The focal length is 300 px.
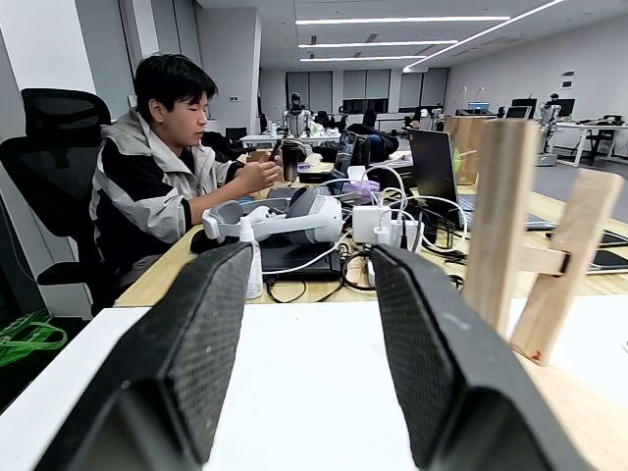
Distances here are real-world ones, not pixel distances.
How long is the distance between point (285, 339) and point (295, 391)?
8.4 cm

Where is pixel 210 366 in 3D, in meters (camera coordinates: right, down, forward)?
(-0.023, 0.027, 0.066)

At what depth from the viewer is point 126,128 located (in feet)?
2.853

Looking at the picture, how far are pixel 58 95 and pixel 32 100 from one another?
0.354 ft

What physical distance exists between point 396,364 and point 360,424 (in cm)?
25.7

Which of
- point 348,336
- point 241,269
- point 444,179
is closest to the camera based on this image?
point 241,269

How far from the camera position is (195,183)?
3.391ft

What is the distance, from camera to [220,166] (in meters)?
1.158

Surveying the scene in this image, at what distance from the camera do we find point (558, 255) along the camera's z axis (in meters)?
0.282

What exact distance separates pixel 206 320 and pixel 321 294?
1.495 ft

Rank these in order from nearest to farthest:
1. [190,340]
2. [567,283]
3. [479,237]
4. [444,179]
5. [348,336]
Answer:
1. [190,340]
2. [479,237]
3. [567,283]
4. [348,336]
5. [444,179]

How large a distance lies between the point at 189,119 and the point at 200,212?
0.959ft

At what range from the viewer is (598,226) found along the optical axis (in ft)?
0.871

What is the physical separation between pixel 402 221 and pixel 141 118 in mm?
829

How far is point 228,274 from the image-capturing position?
0.077 m

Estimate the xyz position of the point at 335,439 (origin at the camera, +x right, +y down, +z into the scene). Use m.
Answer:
(0.021, 0.181, 0.275)

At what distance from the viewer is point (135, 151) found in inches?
32.87

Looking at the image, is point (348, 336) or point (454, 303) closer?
point (454, 303)

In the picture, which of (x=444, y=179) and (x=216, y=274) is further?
(x=444, y=179)

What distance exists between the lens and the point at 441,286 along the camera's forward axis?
68 millimetres

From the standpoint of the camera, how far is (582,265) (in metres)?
0.276

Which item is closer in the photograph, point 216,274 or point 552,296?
point 216,274

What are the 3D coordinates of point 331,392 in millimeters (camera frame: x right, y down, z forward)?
(21, 162, 321)
